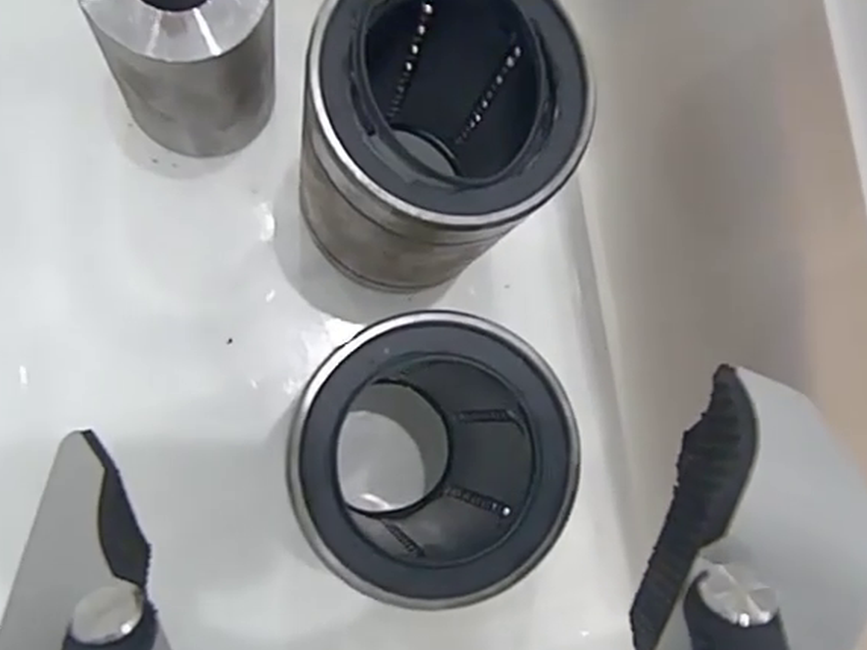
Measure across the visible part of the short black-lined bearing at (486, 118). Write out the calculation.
Physical size: about 5.1 cm
Edges: (303, 108), (592, 124)
Size in pixels = sqrt((592 - 303)^2 + (124 - 108)^2) = 289 px
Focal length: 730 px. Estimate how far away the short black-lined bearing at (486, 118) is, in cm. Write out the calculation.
Distance from the camera = focal length * physical size / size in pixels = 730 * 5.1 / 289 = 12.9 cm
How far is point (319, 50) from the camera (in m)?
0.122
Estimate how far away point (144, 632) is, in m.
0.084
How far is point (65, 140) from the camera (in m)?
0.181
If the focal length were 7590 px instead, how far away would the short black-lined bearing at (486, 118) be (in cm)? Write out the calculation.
Distance from the camera = focal length * physical size / size in pixels = 7590 * 5.1 / 289 = 133.9 cm
